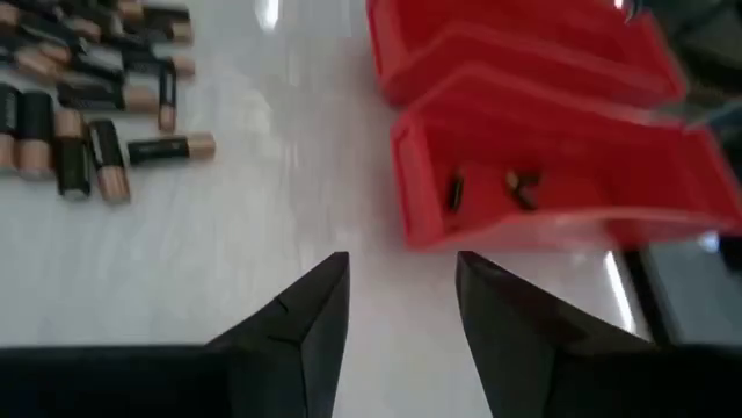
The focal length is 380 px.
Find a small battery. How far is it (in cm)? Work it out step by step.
Pixel: (71, 145)
Endpoints: (72, 110), (72, 200)
Apparent size = 200 − 110 = 90 px
Actual size ≈ 5.1 cm
Depth = focal length × actual size ÷ apparent size = 380 × 5.1 ÷ 90 = 21.5 cm
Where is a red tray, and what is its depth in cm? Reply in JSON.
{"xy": [638, 187], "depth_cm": 38.1}
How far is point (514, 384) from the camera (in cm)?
7.5
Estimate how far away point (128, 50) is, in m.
0.24
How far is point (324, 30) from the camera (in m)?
0.33
